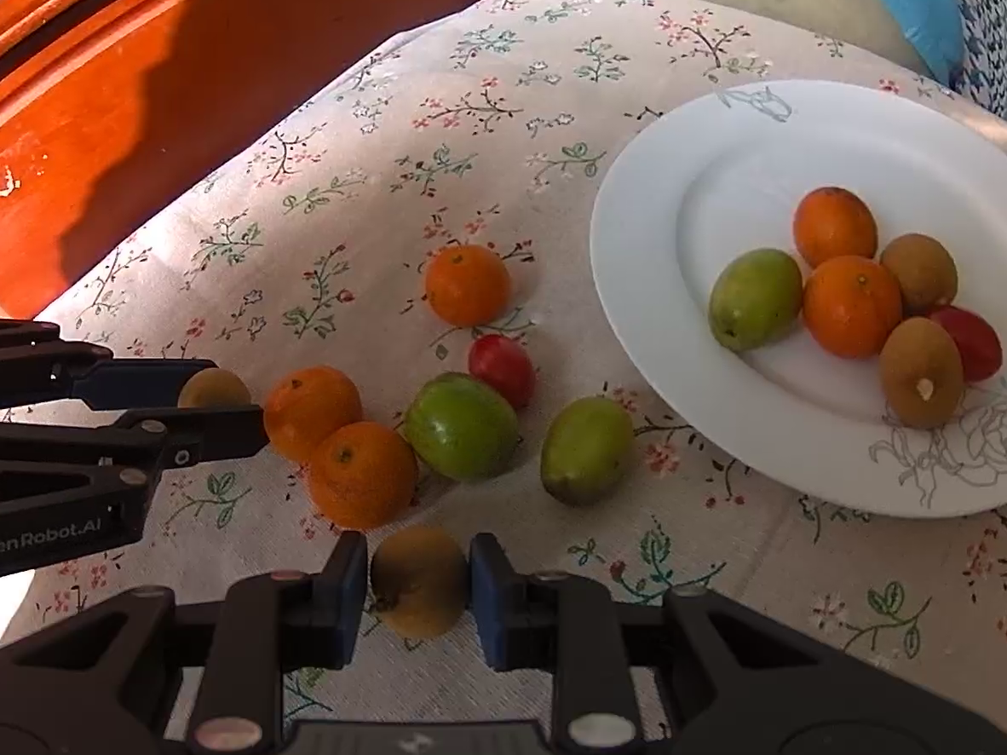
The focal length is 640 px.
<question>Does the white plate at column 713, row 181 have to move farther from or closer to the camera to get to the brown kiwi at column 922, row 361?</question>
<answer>closer</answer>
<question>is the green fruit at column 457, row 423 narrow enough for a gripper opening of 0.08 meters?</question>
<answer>yep</answer>
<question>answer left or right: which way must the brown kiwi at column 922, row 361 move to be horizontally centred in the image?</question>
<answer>left</answer>
